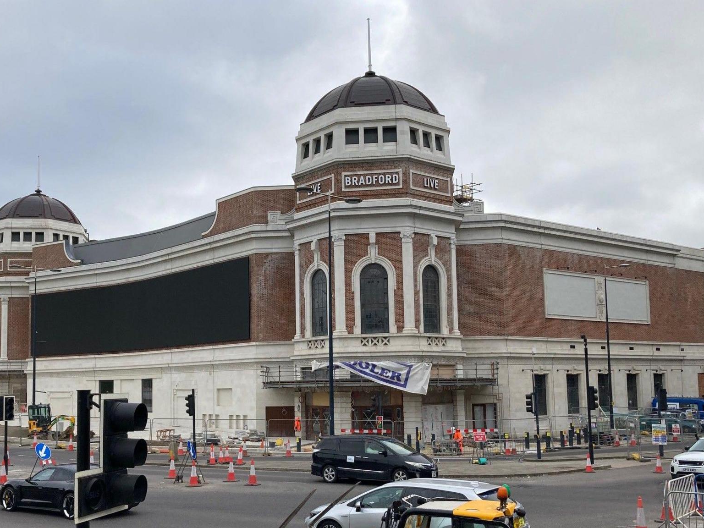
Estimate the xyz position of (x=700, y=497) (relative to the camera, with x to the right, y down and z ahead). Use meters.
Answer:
(7.27, 4.87, 17.95)

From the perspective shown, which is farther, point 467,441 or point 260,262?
point 260,262

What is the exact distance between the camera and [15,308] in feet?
254

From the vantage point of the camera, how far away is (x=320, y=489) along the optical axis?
2616 centimetres

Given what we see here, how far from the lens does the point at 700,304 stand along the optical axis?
6707 cm

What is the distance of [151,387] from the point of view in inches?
2405

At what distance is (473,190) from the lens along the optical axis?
65490 millimetres

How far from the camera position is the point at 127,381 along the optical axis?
63222 mm

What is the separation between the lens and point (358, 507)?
16340 millimetres

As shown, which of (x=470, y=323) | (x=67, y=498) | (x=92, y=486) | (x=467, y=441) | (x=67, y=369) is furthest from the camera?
(x=67, y=369)

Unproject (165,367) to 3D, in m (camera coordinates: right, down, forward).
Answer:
(-13.30, 7.40, 59.28)

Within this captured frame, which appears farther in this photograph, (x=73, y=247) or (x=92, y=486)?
(x=73, y=247)

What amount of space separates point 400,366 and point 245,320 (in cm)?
1335

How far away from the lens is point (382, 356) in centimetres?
4514

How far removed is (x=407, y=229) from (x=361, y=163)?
458 cm

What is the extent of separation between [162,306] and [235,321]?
9.40m

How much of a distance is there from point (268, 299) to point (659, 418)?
23.3m

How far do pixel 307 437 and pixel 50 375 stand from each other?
32.0 m

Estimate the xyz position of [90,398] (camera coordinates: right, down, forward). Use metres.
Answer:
(-1.99, 1.03, 6.31)

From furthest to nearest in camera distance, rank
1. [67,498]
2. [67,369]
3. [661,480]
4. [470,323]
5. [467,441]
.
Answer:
[67,369] → [470,323] → [467,441] → [661,480] → [67,498]

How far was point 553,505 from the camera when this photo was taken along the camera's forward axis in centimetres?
2223

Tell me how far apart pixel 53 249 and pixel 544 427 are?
1773 inches

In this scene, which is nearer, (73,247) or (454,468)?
(454,468)
